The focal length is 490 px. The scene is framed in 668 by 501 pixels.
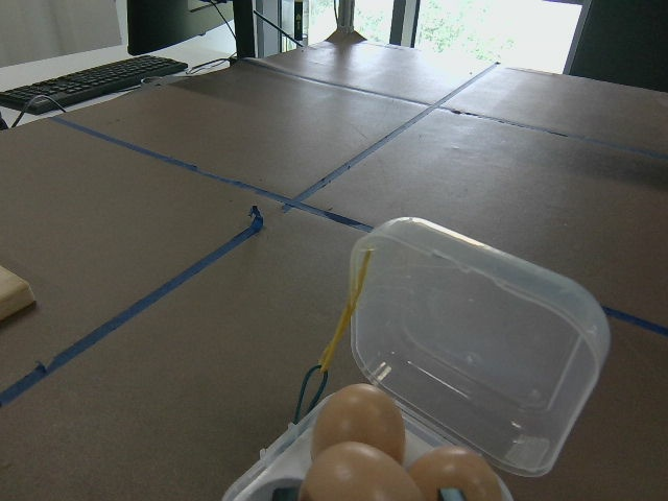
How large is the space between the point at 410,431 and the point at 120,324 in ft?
0.706

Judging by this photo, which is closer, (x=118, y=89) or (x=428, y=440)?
(x=428, y=440)

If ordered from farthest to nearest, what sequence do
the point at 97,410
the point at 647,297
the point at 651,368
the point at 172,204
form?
1. the point at 172,204
2. the point at 647,297
3. the point at 651,368
4. the point at 97,410

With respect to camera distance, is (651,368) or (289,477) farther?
(651,368)

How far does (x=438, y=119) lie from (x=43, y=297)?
58.2 centimetres

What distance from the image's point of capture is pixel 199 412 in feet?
0.915

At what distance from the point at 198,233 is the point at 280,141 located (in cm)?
23.6

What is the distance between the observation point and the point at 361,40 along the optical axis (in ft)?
3.919

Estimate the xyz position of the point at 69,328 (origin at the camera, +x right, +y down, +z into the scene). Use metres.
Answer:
(-0.180, 0.051, 0.329)

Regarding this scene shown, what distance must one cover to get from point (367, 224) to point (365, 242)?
10.12 inches

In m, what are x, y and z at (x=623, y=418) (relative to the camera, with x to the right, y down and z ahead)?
(0.174, 0.099, 0.291)

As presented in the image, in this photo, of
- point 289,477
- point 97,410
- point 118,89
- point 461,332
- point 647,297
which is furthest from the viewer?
point 118,89

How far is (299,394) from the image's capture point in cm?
29.4

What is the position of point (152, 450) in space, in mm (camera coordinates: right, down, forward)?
(-97, 105, 258)

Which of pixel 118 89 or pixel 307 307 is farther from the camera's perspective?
pixel 118 89

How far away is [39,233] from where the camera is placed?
0.422 meters

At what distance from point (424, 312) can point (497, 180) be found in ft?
1.232

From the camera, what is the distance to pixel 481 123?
732 millimetres

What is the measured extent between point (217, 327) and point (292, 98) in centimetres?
53.9

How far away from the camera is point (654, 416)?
0.293 metres

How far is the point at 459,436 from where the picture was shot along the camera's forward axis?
0.853 ft

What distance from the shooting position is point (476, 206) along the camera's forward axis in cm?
50.9

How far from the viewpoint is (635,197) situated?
21.49 inches
